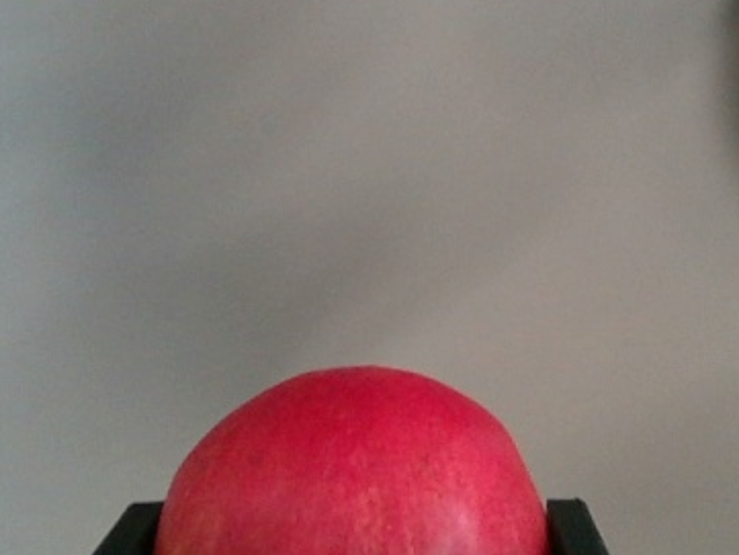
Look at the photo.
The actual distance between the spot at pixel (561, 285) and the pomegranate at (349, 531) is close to 0.24 meters.
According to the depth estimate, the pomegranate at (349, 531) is 0.12 meters from the camera.
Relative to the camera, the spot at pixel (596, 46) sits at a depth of 0.27 meters.
